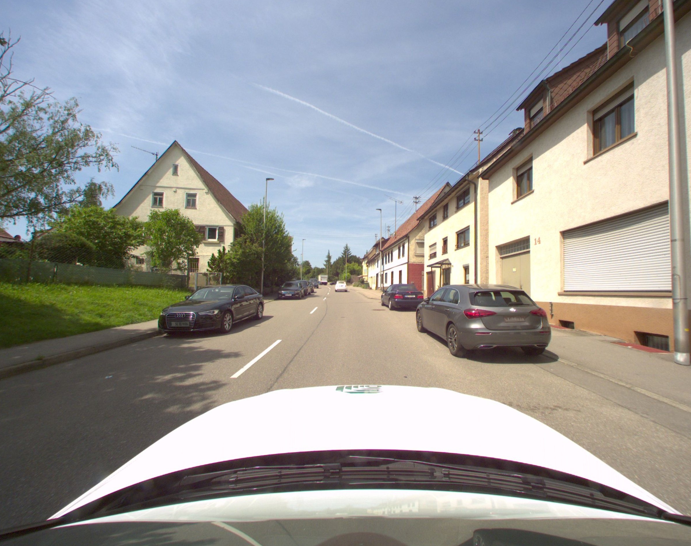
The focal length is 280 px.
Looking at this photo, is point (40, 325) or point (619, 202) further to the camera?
point (40, 325)

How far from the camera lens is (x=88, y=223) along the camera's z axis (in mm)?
15396

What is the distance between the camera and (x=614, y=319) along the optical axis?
6558 mm

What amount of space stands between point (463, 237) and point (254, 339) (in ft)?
45.4

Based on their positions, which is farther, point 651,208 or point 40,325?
point 40,325

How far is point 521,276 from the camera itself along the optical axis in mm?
10785

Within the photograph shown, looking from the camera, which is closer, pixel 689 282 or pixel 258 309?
pixel 689 282

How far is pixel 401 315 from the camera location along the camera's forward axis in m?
12.1

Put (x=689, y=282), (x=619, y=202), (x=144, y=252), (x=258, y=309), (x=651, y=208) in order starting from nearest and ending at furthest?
(x=689, y=282)
(x=651, y=208)
(x=619, y=202)
(x=258, y=309)
(x=144, y=252)

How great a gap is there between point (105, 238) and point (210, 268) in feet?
22.4

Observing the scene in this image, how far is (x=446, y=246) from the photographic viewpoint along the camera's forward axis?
1892 centimetres

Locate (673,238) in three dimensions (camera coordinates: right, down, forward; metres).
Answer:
(6.51, -0.67, 5.36)

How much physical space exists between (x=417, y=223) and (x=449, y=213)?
6.27 metres

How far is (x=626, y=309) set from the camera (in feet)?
20.6

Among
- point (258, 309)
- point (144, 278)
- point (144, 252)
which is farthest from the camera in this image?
point (144, 252)

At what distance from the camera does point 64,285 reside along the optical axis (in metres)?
9.86

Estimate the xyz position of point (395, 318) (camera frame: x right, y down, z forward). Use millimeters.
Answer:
(1985, 1782, 10931)

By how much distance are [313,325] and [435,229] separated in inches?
572

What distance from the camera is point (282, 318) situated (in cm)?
1147

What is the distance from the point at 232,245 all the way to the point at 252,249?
69.3 inches

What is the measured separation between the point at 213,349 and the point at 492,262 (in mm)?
11742

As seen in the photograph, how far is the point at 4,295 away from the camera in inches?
313

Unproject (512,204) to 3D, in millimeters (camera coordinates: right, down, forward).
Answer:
(6733, -2703, 11156)
